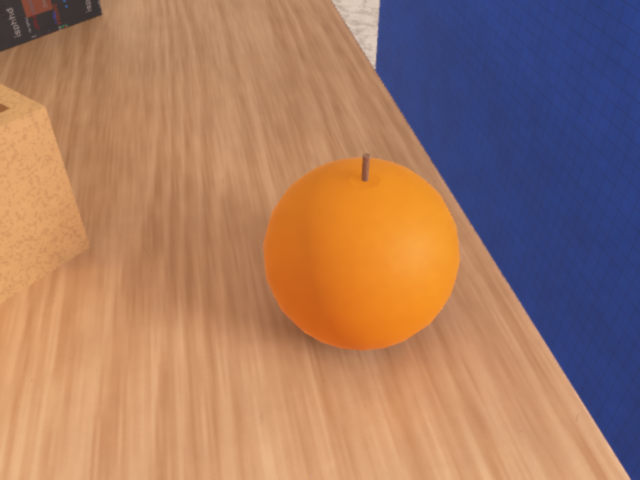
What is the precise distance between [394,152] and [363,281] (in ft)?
0.56

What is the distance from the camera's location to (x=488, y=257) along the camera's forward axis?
292mm

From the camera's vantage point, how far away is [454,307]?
0.879 feet

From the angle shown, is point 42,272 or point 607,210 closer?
point 42,272

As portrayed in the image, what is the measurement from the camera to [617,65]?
0.55 metres

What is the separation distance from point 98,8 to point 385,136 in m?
0.29

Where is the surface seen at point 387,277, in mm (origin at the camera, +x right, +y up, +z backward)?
(22, -12, -207)

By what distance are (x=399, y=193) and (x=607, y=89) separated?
0.44 metres

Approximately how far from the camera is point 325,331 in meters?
0.22

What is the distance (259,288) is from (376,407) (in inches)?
3.07

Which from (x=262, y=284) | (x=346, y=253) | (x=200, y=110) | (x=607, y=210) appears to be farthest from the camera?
(x=607, y=210)

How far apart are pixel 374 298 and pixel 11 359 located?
14.8cm

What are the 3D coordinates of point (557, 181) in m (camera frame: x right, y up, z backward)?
(0.255, 0.063, -0.666)

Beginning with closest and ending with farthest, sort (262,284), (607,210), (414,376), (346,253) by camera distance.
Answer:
(346,253) < (414,376) < (262,284) < (607,210)

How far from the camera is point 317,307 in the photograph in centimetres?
21.4

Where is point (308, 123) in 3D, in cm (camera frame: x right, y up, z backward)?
(-0.7, 7.2, -38.5)

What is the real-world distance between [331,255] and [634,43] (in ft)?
1.45

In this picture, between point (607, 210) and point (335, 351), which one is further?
point (607, 210)

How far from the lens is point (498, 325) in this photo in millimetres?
260

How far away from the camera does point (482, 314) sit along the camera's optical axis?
10.43 inches

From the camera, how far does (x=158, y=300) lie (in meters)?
0.27

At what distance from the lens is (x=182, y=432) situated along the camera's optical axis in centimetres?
22.2
